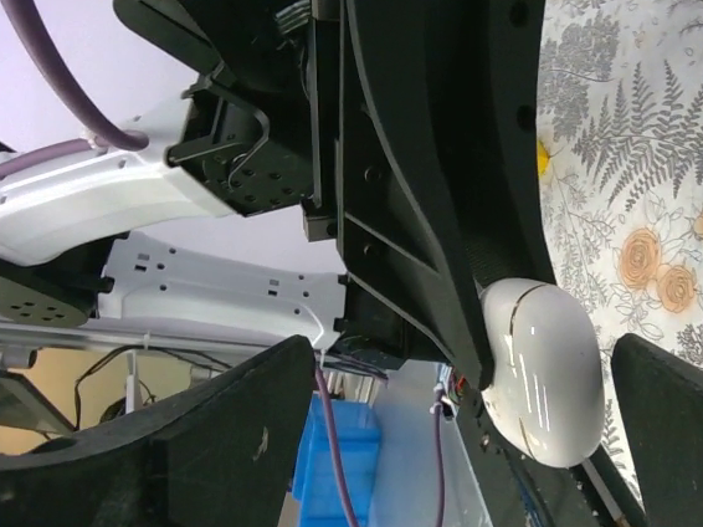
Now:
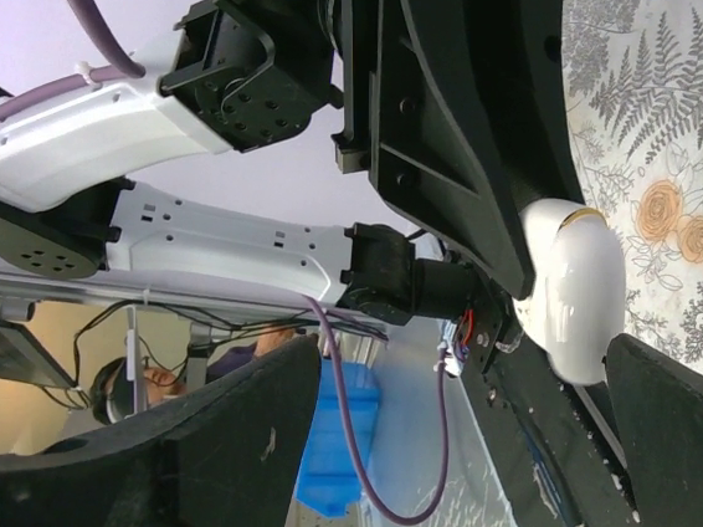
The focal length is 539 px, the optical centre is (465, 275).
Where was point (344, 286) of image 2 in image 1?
[337, 334]
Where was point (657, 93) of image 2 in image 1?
[635, 142]
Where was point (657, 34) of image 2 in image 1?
[633, 83]
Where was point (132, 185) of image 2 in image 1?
[126, 235]
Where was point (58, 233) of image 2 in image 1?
[51, 285]
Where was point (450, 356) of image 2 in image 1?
[446, 397]
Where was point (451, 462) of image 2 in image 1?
[447, 508]
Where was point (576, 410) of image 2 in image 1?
hidden
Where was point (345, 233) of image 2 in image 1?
[339, 280]
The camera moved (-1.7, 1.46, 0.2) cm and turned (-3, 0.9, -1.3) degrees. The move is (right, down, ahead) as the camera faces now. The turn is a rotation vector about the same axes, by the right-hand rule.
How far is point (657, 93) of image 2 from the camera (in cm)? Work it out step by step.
Match in image 1: (635, 142)
Lens distortion: small
Corrected for the turn = (635, 142) rotated by (3, -0.9, 1.3) degrees = (631, 116)
Disparity in x = 631 − 657 = -26 px
Pixels from centre = 631 − 465 = 166 px
Depth = (focal length × move right − pixels from centre × move ahead) ÷ disparity = (539 × (-1.7) − 166 × 0.2) ÷ (-26) = (-916.3 − 33.2) ÷ (-26) = -949.5 ÷ (-26) = 36.5 cm
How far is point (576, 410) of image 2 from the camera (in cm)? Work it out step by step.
Match in image 1: hidden, so can't triangulate
Depth by eye ≈ 38.9 cm
